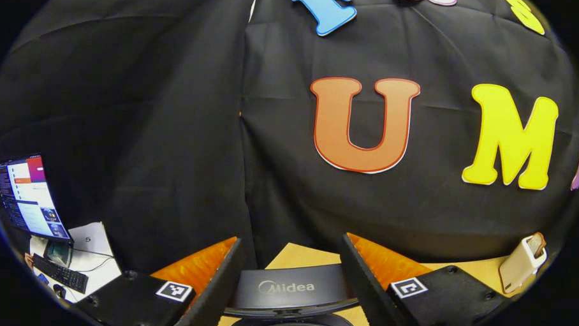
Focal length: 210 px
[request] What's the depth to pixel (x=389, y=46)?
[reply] 0.418 metres.
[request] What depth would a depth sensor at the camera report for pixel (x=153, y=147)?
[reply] 0.576 metres.
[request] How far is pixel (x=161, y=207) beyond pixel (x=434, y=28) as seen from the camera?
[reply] 0.329 metres.
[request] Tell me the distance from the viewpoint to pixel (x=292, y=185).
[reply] 0.650 metres.
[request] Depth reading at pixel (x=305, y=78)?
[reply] 0.602 metres.
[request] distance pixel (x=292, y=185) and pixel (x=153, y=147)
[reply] 0.495 metres.
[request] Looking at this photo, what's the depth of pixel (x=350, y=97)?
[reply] 0.528 metres.
